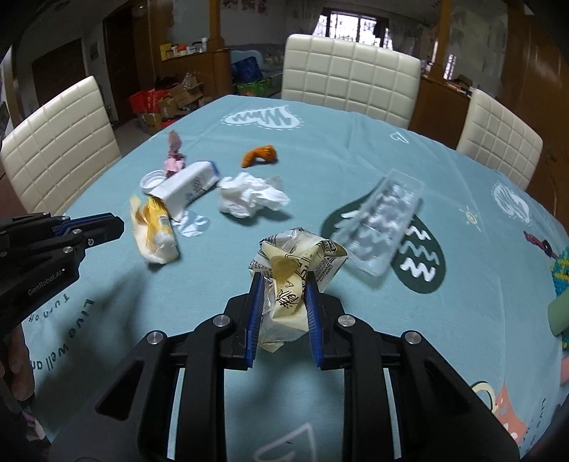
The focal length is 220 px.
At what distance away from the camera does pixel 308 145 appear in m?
0.337

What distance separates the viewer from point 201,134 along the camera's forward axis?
364 millimetres

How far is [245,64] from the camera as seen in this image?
2.096 m

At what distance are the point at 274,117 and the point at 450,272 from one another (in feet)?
1.369

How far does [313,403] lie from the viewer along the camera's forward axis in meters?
0.116

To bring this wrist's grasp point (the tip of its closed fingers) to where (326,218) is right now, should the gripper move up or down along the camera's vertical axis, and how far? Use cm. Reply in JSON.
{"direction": "up", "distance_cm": 4.7}

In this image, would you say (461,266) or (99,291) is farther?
(461,266)

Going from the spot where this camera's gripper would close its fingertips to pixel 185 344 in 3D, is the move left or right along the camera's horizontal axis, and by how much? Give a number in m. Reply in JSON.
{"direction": "left", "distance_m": 0.037}

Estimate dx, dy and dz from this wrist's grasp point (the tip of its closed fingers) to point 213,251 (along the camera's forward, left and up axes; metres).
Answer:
(0.069, 0.067, 0.015)

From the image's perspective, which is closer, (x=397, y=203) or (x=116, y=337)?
(x=116, y=337)

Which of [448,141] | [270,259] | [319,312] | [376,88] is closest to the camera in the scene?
[319,312]

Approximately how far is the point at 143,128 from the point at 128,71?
1344mm

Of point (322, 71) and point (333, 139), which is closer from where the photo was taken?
point (333, 139)

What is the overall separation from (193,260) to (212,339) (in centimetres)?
14.0

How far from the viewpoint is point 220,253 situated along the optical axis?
7.78 inches

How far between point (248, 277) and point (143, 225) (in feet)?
0.391

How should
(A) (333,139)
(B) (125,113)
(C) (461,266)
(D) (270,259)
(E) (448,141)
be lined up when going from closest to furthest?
1. (D) (270,259)
2. (C) (461,266)
3. (A) (333,139)
4. (E) (448,141)
5. (B) (125,113)

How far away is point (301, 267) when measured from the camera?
4.23 inches

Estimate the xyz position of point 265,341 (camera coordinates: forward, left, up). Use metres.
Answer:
(0.114, 0.010, -0.065)

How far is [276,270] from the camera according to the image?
11.0 centimetres

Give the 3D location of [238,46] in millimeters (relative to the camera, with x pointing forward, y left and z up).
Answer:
(2741, 778, 3119)

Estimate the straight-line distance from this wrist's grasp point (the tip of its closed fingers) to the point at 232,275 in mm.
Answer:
71

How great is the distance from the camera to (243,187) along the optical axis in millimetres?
207

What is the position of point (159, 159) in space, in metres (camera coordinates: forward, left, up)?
(0.310, 0.206, 0.115)

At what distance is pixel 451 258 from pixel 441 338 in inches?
4.05

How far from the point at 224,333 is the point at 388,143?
0.427 metres

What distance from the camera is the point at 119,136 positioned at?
2230 millimetres
